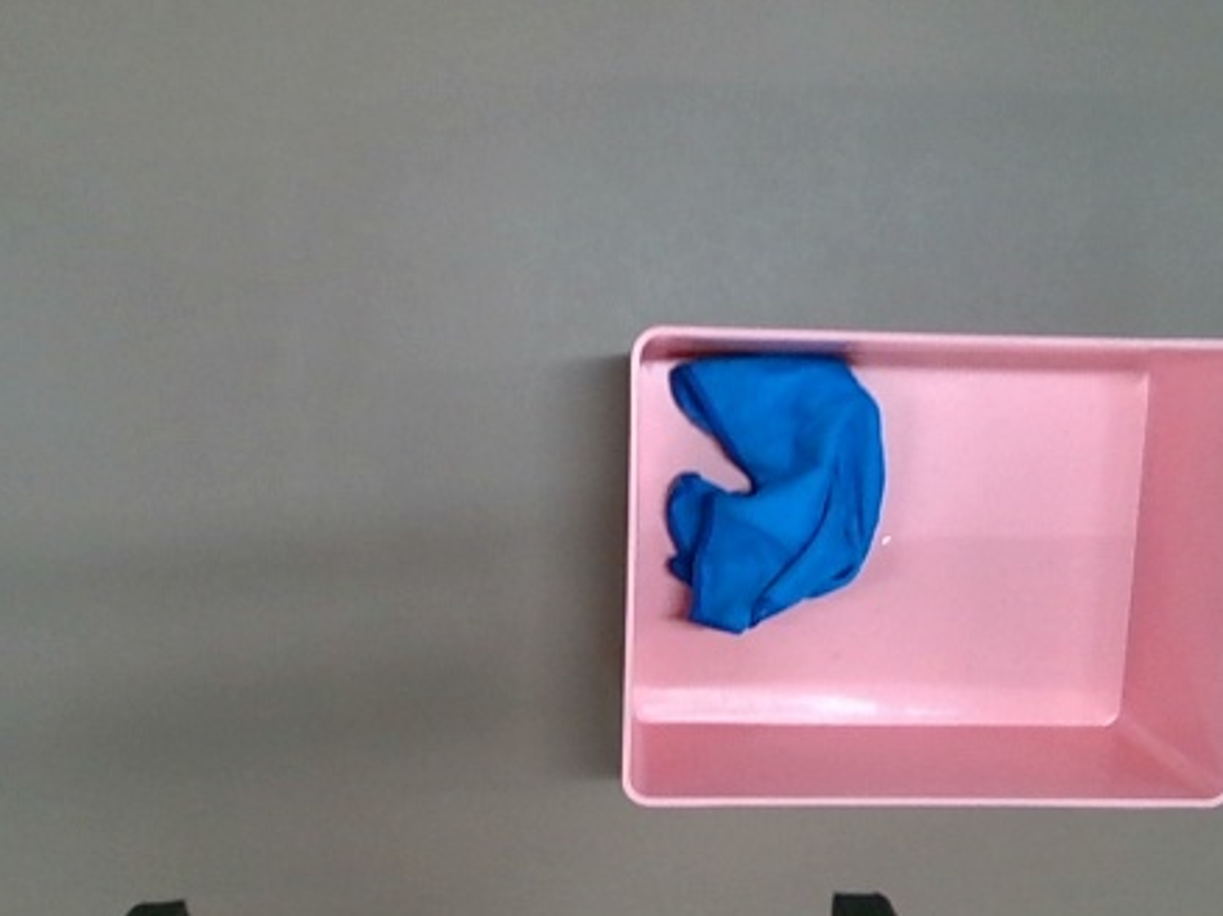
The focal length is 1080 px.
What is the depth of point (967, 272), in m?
0.617
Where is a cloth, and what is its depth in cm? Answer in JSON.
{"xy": [780, 487], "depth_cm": 59.2}
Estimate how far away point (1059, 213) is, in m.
0.613
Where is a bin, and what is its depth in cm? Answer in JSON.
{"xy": [1207, 576], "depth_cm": 58.0}
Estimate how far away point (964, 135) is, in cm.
60.6
